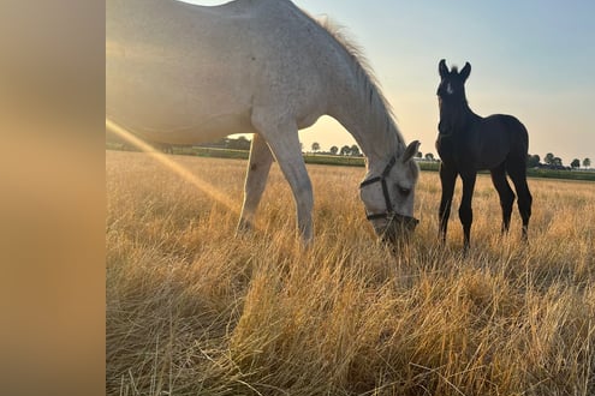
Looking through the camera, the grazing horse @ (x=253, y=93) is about 341 centimetres away.
